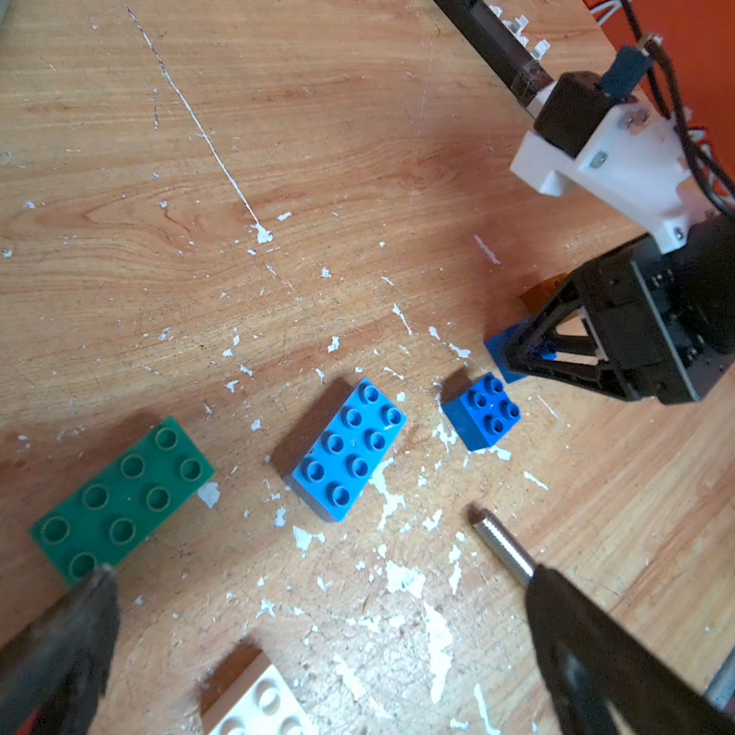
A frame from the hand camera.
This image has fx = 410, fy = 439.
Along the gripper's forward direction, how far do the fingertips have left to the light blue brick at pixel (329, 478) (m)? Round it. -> 0.09 metres.
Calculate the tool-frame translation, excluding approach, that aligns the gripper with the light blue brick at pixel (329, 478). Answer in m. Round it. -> 0.01 metres to the right, 0.05 metres down.
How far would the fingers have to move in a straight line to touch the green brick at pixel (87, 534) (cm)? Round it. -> 11 centimetres.
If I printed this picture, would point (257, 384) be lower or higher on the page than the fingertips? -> Higher.
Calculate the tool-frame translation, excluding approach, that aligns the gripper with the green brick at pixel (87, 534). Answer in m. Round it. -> 0.09 metres to the left, 0.04 metres down.
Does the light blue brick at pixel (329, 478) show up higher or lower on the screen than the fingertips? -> Higher.
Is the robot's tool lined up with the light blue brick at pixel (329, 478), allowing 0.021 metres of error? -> Nope.
